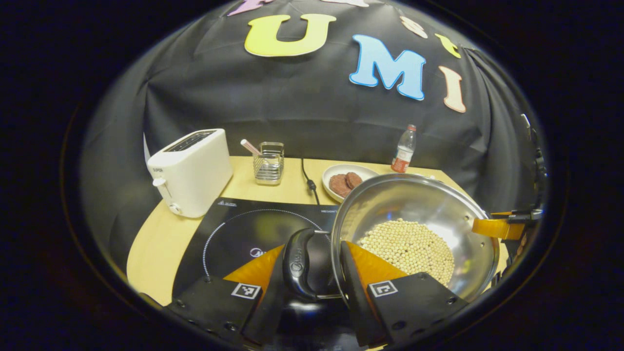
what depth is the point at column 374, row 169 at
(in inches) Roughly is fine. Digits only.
23
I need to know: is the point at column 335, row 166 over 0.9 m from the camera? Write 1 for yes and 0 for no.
0
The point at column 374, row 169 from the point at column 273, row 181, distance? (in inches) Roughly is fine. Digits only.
15
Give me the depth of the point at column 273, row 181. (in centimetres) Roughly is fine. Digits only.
45
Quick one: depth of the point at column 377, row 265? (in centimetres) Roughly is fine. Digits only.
9
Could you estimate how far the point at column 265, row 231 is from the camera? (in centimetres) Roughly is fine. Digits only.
24
